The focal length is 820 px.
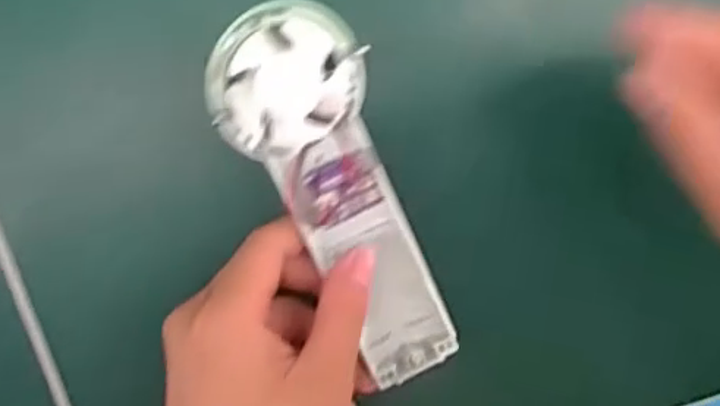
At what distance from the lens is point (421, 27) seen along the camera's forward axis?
1.863 feet

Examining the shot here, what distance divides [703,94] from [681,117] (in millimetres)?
10

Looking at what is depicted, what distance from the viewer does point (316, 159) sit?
1.156 ft

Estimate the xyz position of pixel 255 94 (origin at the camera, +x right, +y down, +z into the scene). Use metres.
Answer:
(-0.041, -0.042, 0.317)

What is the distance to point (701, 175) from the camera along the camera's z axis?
0.914ft

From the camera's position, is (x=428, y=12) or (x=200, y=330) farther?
(x=428, y=12)

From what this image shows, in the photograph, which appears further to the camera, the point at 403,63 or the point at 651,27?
the point at 403,63

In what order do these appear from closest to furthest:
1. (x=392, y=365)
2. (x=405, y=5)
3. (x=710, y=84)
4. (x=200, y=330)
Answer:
(x=710, y=84) < (x=200, y=330) < (x=392, y=365) < (x=405, y=5)

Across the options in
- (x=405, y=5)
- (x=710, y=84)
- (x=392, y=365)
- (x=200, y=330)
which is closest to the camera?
(x=710, y=84)

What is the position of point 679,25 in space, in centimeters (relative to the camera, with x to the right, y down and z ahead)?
(10.6, -5.9, 27.2)

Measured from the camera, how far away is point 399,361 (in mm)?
374

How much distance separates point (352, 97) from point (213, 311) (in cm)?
10.5

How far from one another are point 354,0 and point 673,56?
1.000 feet

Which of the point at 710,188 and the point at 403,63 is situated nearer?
the point at 710,188

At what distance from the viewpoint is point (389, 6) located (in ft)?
1.825

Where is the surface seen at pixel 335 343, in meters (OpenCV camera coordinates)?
(-0.010, 0.058, 0.337)

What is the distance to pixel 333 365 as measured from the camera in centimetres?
33.6

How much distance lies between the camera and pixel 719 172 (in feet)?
0.907

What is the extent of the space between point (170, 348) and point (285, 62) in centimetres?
12.2

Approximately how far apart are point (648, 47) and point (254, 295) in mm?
174

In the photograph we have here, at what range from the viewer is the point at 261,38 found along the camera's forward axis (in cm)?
32.3

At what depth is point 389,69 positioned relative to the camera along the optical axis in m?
0.571
